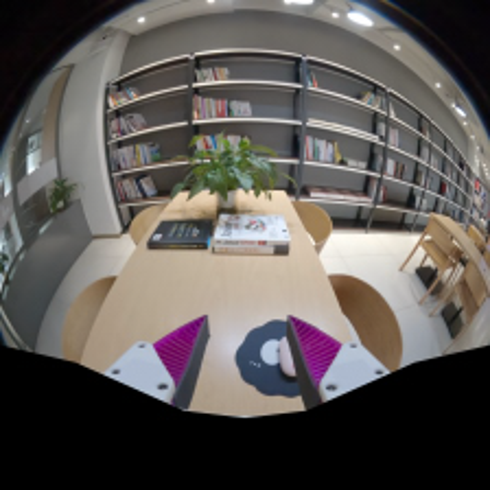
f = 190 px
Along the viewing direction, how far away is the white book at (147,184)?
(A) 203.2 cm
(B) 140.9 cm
A
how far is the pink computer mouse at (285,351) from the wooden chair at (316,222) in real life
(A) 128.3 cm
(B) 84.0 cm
B
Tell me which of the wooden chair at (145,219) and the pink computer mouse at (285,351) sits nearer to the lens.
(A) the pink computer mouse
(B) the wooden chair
A
